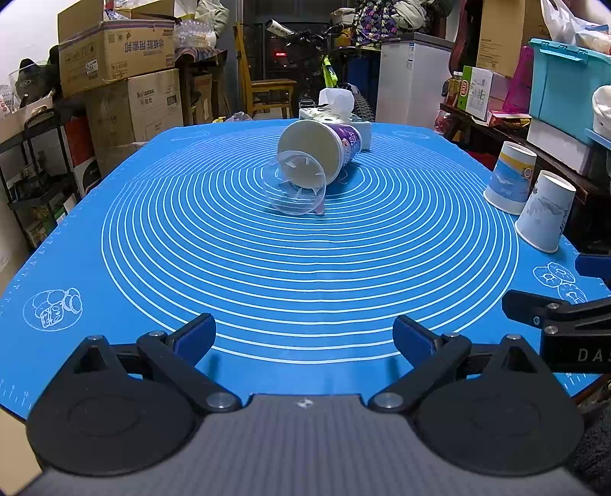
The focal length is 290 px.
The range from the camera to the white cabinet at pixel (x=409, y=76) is 49.7 inches.
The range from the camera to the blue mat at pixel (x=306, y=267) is 8.6 inches.
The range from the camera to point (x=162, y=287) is 7.7 inches.
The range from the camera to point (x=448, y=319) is 6.9 inches.
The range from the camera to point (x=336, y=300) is 7.5 inches.
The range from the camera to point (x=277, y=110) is 87.6 inches.
